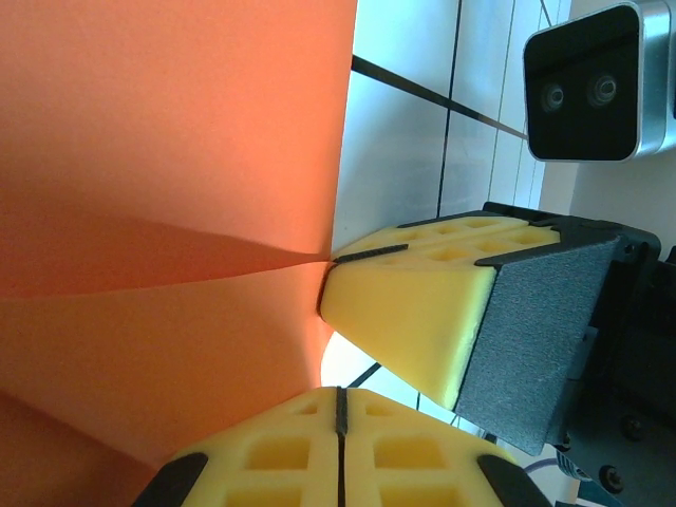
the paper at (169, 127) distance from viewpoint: 67 millimetres
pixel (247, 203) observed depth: 85 millimetres
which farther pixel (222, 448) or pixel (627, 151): Pixel (627, 151)
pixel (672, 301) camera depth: 111 millimetres
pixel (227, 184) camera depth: 80 millimetres
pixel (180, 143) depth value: 70 millimetres
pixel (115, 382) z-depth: 66 millimetres
